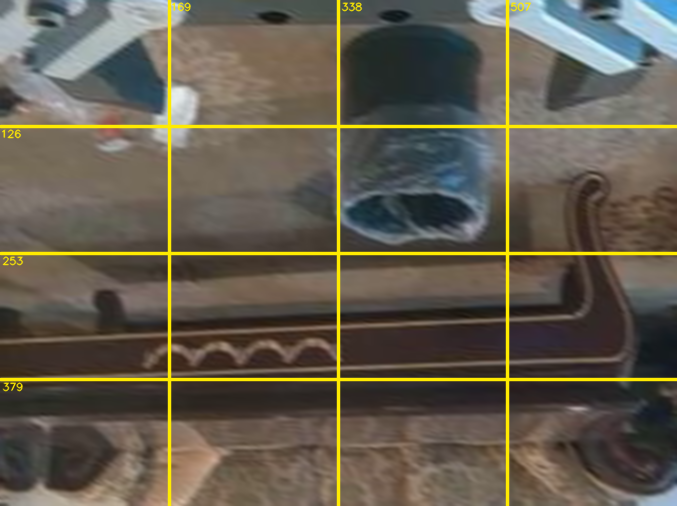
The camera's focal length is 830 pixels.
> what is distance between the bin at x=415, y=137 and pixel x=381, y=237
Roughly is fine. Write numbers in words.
Twenty-four centimetres
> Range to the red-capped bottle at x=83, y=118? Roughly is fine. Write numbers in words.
One hundred fifty-seven centimetres
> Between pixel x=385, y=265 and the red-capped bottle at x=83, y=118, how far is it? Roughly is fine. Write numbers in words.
One hundred thirteen centimetres
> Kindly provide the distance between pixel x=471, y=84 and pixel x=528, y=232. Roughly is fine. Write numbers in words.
Ninety-five centimetres
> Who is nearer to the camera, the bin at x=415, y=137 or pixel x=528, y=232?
The bin at x=415, y=137
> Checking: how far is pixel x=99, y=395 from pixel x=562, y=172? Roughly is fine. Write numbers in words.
One hundred fifteen centimetres
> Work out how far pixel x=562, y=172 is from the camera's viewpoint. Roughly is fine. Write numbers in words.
One hundred seventy-eight centimetres
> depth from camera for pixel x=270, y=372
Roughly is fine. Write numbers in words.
One hundred eighty-two centimetres
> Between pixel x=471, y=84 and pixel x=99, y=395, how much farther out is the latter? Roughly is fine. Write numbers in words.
Sixty-three centimetres
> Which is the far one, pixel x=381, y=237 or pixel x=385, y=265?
Pixel x=385, y=265
